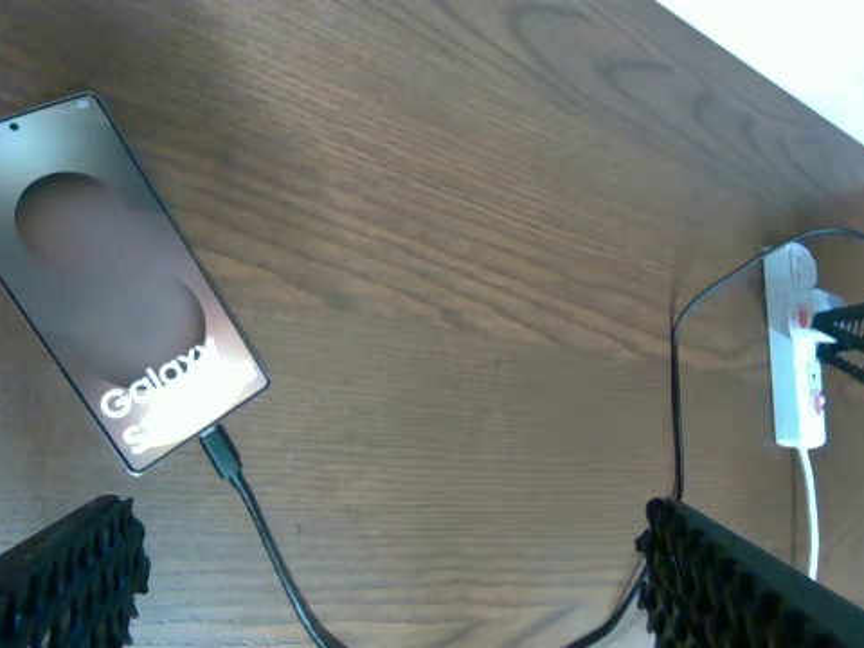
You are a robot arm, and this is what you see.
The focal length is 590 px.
gripper move toward the phone at [38, 180] = left by 16.0 centimetres, then up by 1.7 centimetres, then forward by 18.4 centimetres
